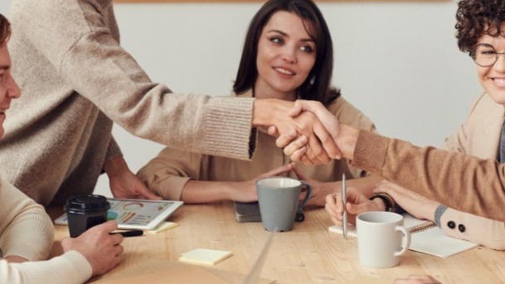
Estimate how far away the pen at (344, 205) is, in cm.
179.7
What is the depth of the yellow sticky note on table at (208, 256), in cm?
168.9
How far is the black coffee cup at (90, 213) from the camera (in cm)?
178.3
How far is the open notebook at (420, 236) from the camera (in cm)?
182.8
